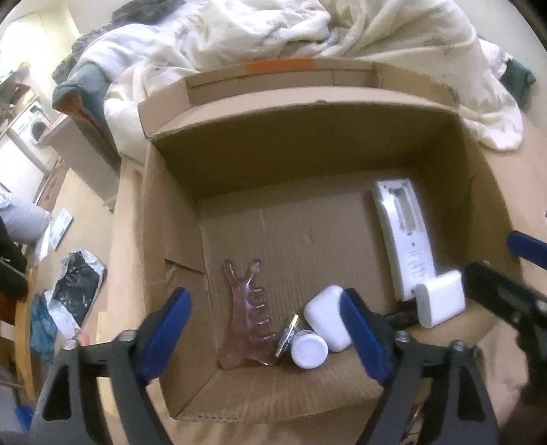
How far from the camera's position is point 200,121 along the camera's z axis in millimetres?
133

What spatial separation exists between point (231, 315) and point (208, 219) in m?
0.098

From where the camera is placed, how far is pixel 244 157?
17.6cm

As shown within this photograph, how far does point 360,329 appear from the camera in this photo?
0.265 ft

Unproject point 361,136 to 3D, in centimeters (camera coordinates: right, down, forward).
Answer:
(7.8, -7.5, 17.4)

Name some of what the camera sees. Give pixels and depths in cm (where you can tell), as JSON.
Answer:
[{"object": "pink comb", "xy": [247, 309], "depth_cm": 18.8}, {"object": "cream duvet", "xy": [340, 30]}, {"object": "white charger block", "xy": [441, 303], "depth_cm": 13.9}, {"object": "white remote", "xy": [405, 236], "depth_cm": 18.7}, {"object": "battery", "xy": [288, 333], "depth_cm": 17.5}, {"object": "white cap", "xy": [309, 352], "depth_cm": 13.7}]

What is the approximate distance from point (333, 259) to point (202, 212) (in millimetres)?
139

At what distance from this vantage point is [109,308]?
21.2 centimetres

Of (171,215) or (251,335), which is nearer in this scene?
(171,215)

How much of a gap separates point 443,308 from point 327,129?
0.178 m

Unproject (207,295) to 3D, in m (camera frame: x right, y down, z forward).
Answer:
(-0.061, 0.067, 0.191)

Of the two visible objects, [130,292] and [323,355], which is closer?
[323,355]

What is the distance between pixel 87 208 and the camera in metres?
0.999

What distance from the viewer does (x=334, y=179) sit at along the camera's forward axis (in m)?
0.230

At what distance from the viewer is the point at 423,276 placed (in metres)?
0.173

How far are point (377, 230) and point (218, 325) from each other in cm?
18.1

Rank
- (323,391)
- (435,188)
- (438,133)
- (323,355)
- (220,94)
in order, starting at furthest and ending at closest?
1. (220,94)
2. (435,188)
3. (438,133)
4. (323,355)
5. (323,391)

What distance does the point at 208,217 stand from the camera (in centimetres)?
22.0
